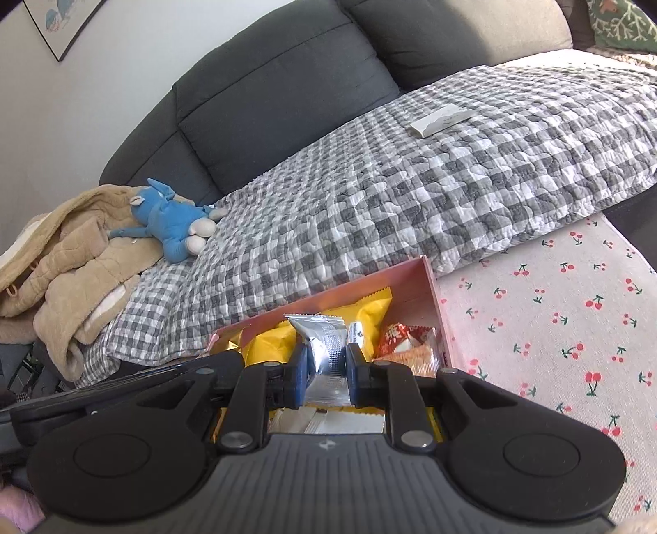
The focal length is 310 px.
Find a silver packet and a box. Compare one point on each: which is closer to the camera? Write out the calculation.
Silver packet: at (322, 332), depth ≈ 15.0 cm
Box: at (411, 280), depth ≈ 26.0 cm
Depths: 15.0 < 26.0
Closer to the camera: silver packet
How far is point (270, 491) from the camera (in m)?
0.039
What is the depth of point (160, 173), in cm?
82.5
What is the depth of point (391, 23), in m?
0.530
